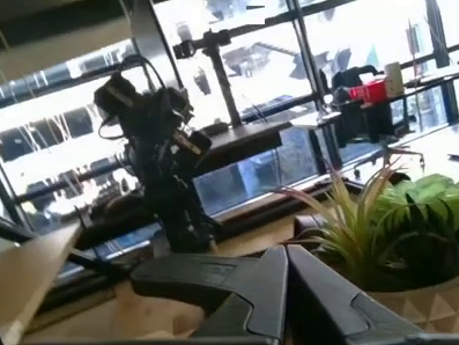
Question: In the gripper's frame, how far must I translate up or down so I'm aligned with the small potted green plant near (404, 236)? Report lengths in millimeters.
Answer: 48 millimeters down

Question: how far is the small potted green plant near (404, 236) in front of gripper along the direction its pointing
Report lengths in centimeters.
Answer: 11.0 centimeters

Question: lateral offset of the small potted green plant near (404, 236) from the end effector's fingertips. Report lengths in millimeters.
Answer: 81 millimeters right

